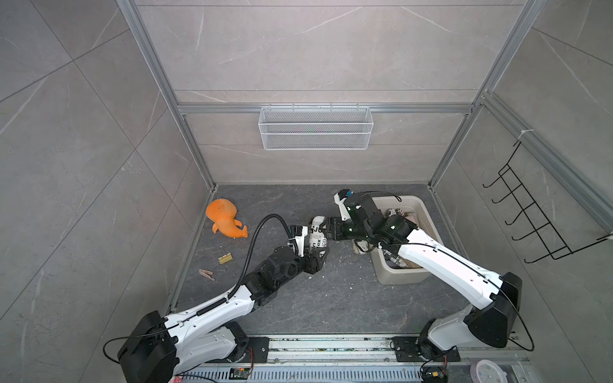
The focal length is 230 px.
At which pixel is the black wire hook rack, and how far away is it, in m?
(518, 188), 0.736 m
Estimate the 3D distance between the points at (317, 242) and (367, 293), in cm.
31.3
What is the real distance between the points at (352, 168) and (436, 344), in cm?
81.3
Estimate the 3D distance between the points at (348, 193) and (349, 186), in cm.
57.1
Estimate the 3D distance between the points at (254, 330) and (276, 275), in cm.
34.0
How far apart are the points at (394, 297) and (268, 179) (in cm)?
81.4
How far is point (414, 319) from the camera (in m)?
0.82
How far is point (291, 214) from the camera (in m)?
1.10
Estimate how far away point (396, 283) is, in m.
0.90
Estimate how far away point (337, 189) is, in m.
1.21
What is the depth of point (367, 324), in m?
0.81
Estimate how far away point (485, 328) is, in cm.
43.8
